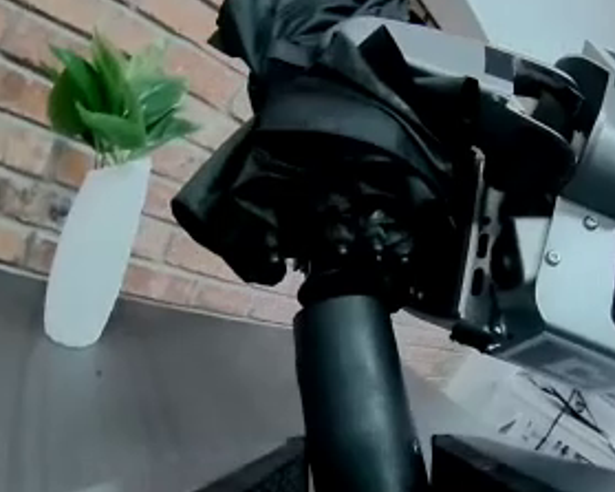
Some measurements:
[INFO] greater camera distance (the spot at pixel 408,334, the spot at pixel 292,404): the spot at pixel 408,334
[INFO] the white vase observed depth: 31.7 centimeters
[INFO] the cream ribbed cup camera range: no cream ribbed cup visible
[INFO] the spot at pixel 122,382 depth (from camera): 31.2 centimeters
